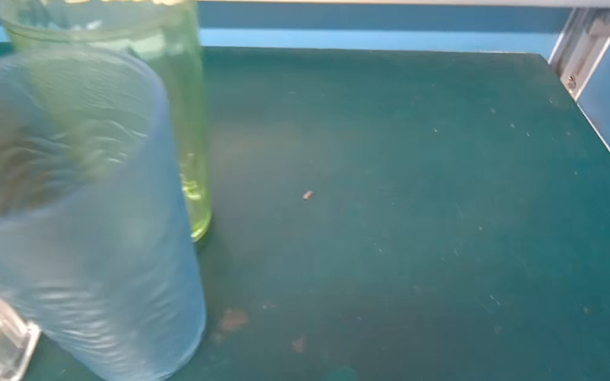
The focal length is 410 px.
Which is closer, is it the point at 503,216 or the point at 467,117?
the point at 503,216

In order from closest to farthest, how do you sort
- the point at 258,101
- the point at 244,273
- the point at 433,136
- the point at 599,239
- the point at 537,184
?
the point at 244,273, the point at 599,239, the point at 537,184, the point at 433,136, the point at 258,101

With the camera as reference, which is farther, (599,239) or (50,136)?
(599,239)

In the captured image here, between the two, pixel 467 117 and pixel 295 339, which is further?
pixel 467 117

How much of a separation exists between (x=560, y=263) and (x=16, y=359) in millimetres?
327

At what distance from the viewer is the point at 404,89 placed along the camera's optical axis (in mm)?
390

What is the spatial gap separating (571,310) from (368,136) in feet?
0.60

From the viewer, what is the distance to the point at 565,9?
1.364 feet

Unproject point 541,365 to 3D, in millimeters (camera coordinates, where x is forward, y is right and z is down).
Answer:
(223, 132, 91)

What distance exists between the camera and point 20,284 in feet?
0.41

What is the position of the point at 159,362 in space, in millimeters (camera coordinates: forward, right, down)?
(196, -70, 78)

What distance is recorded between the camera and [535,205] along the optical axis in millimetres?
299

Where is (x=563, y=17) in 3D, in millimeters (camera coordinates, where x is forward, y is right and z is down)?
(420, 266, -165)

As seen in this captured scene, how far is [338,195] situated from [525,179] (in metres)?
0.15

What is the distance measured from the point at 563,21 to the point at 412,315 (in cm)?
35.9

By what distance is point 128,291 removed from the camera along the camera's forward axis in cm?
14.7

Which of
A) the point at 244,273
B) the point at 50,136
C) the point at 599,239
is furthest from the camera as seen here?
the point at 599,239

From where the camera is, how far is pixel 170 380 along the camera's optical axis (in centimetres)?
21.1

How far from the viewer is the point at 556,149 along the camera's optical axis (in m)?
0.34

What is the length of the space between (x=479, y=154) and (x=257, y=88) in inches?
8.03

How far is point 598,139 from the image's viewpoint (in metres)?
0.35

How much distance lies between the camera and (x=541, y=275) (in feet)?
0.85

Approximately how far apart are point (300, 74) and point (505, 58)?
0.22 metres
